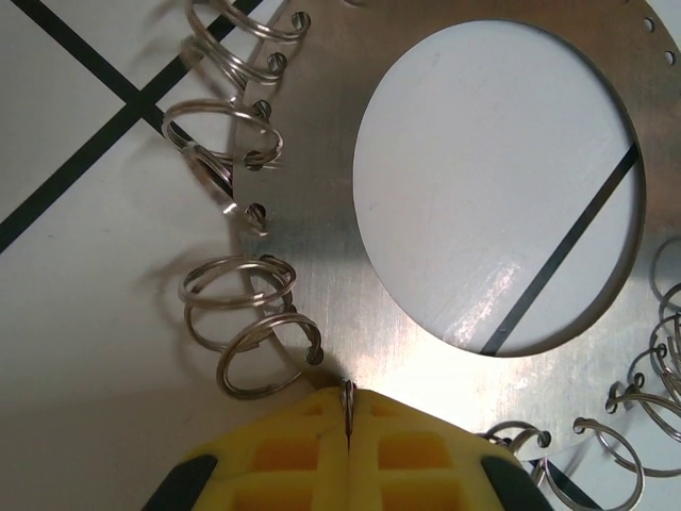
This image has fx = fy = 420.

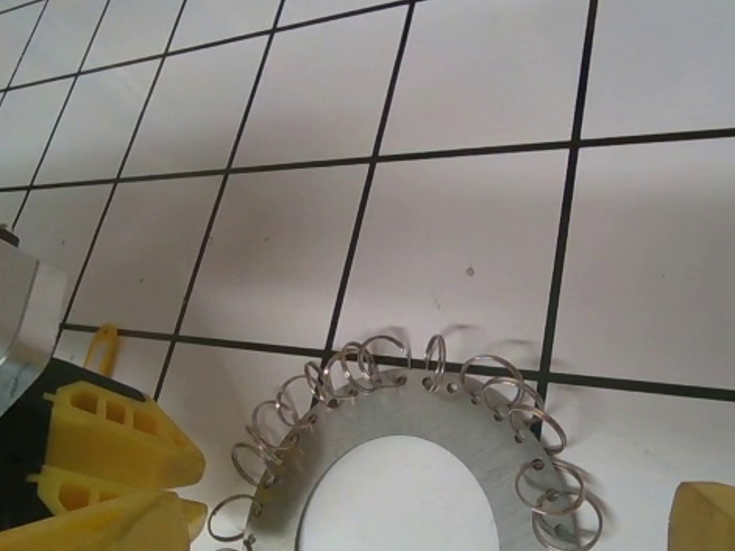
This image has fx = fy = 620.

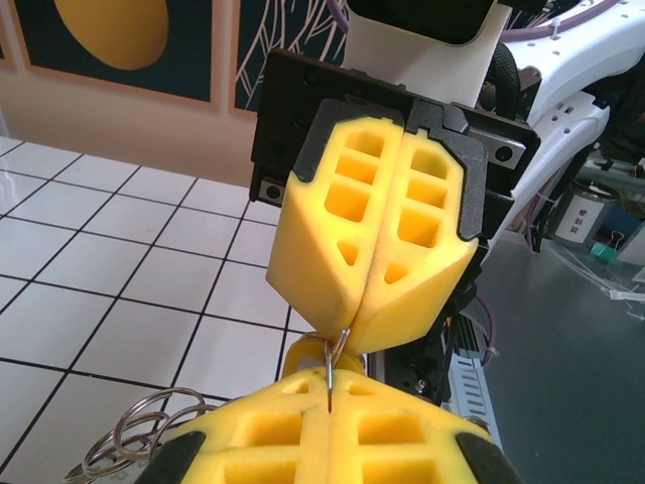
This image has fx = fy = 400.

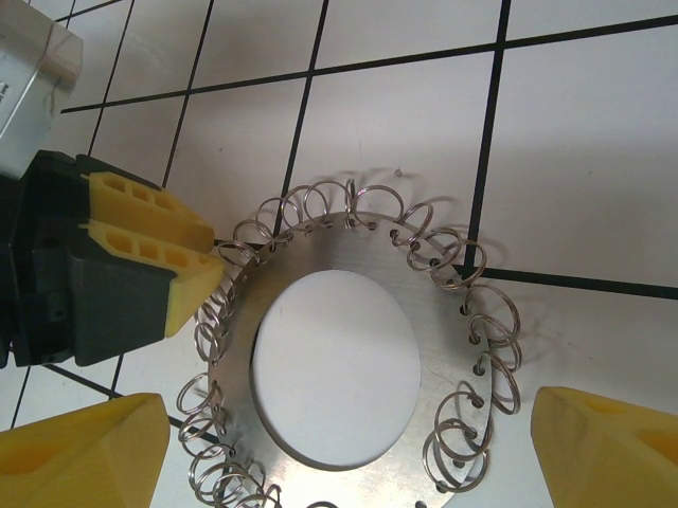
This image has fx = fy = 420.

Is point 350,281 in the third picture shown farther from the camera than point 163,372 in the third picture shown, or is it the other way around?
point 163,372 in the third picture shown
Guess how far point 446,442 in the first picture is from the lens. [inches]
~2.7 inches
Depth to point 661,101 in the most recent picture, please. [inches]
~5.8 inches
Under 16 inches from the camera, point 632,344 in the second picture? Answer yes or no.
yes
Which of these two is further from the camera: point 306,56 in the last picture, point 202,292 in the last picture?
point 306,56 in the last picture
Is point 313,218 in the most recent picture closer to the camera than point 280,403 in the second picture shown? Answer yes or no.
yes
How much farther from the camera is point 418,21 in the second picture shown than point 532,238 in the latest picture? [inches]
6.8 inches
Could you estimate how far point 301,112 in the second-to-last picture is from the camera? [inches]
~5.6 inches
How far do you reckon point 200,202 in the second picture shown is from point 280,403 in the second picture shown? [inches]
~5.6 inches
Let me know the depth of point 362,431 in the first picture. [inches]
~2.8 inches
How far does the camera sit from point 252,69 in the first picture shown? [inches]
~3.7 inches
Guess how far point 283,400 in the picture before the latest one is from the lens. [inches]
~2.9 inches
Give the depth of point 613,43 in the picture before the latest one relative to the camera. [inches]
~12.5 inches
